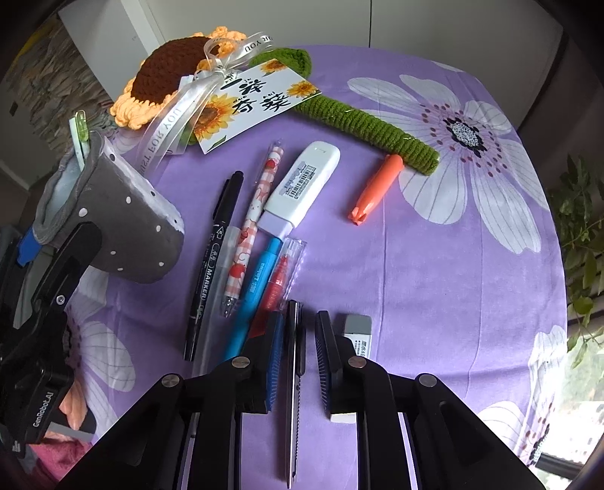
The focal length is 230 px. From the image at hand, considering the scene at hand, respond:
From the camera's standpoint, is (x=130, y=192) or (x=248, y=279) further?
(x=248, y=279)

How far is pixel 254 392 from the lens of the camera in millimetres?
68

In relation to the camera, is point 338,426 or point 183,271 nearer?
point 338,426

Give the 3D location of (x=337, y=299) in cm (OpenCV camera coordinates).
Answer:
(2.2, 2.4, 13.4)

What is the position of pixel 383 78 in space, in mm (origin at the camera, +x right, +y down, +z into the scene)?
(101, -218, 207)

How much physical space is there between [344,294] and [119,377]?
0.619 ft

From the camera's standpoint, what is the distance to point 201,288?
0.137 meters

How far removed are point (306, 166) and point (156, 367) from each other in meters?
0.176

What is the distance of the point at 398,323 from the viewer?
12.5 cm

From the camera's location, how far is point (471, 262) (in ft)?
0.430

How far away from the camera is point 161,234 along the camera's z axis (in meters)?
0.130

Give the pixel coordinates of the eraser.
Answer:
(357, 336)

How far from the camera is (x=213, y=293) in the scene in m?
0.138

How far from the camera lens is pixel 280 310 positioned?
0.436ft

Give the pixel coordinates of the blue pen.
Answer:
[253, 298]

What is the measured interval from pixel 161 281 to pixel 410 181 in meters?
0.200

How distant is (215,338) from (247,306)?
0.102 ft

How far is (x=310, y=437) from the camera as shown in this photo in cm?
10.8

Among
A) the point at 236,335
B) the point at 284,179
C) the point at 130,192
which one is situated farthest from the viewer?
the point at 284,179

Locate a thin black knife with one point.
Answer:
(293, 377)

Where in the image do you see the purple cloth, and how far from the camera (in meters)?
(415, 283), 0.132 meters
